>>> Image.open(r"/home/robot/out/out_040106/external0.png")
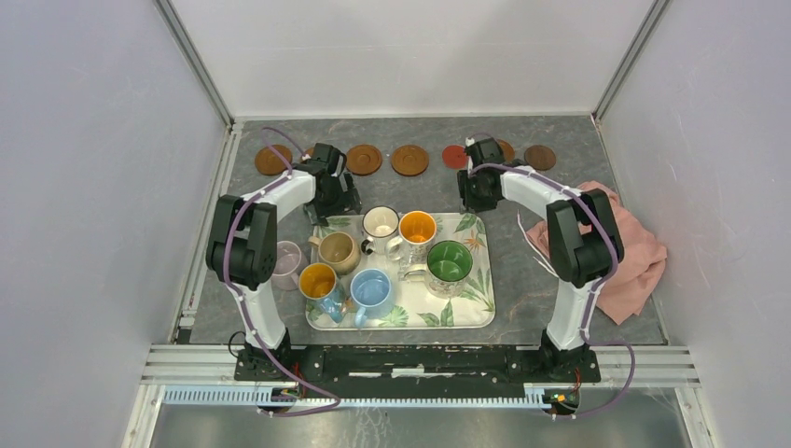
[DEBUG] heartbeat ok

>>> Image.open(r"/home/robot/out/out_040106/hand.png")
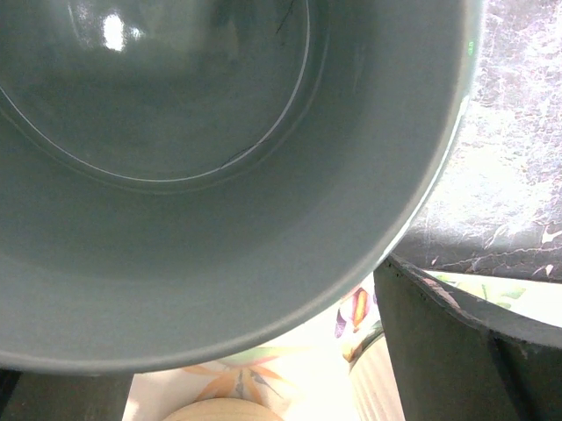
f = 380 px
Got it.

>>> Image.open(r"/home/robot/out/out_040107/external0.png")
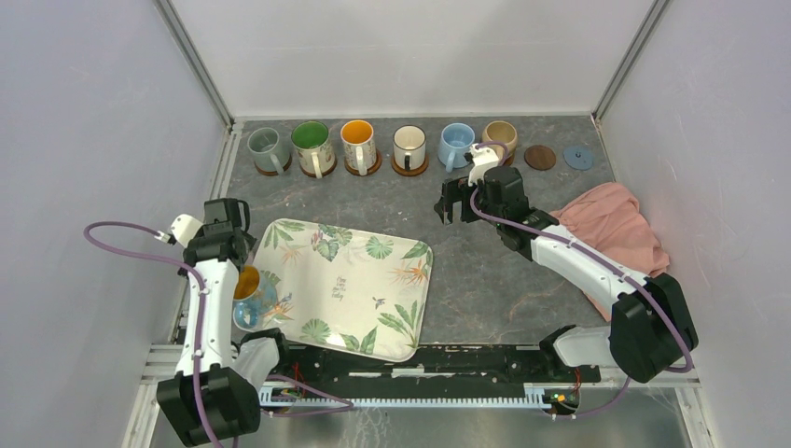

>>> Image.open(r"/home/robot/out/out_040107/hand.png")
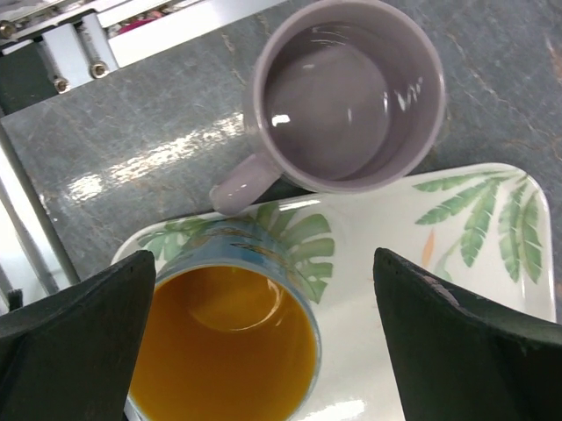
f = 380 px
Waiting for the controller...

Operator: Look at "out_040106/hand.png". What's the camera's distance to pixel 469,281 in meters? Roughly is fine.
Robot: 0.20
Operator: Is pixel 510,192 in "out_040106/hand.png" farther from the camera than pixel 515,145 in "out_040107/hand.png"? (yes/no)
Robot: No
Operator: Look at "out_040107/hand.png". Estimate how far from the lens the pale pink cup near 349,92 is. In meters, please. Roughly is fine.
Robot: 0.25
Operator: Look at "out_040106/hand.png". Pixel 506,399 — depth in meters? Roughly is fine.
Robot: 0.07
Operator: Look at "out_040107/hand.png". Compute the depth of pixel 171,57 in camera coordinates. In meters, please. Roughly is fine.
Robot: 0.25
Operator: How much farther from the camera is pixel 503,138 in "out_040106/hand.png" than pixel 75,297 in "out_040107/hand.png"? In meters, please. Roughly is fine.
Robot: 0.06
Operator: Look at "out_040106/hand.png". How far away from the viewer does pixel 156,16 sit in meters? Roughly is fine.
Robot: 0.11
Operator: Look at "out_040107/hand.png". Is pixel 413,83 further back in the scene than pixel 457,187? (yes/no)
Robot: No
